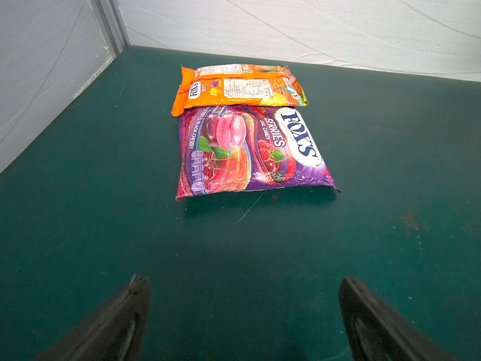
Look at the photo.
Are my finger tips less than 5 inches off from the orange packet at (240, 86)?
[a] No
[b] Yes
-> a
What three-part shift, in the hand's frame, reaches the berry packet at (249, 150)? Round it.
-> 0 inches right, 1 inch up, 5 inches forward
